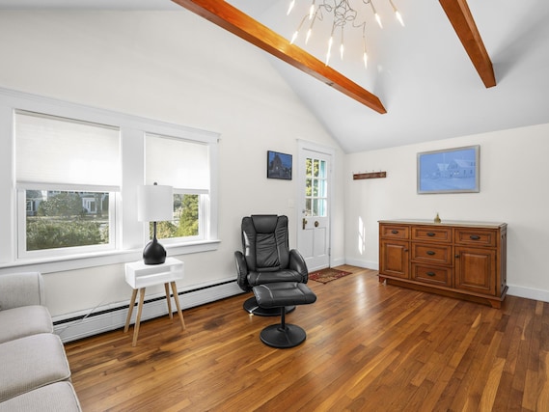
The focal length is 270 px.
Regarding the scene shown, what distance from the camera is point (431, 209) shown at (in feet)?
13.5

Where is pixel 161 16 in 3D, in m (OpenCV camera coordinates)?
(-1.17, -1.97, 2.91)

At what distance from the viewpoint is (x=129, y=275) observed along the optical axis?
253 cm

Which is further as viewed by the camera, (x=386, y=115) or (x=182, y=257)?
(x=386, y=115)

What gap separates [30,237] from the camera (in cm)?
236

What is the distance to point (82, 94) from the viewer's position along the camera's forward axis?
2.49 m

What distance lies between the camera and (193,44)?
316cm

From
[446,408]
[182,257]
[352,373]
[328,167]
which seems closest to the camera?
[446,408]

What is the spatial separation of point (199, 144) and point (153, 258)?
1.42 metres

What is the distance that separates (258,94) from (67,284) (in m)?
3.04

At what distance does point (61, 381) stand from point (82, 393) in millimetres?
723

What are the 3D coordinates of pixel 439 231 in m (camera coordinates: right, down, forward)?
(2.13, 0.32, 3.47)

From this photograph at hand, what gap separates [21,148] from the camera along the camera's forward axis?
2278 mm

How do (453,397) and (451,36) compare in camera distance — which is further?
(451,36)

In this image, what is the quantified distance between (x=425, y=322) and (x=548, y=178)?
2351 millimetres

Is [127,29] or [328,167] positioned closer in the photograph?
[127,29]

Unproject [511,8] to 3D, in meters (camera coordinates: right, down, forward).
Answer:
(2.04, -1.70, 2.29)

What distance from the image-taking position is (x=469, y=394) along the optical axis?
1.69 meters

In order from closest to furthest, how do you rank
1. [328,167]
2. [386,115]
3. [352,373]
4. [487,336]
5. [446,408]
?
1. [446,408]
2. [352,373]
3. [487,336]
4. [386,115]
5. [328,167]

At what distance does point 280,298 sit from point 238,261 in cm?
90

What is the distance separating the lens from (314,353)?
2.19 m

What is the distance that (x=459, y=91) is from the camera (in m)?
3.23

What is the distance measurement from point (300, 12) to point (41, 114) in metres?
2.69
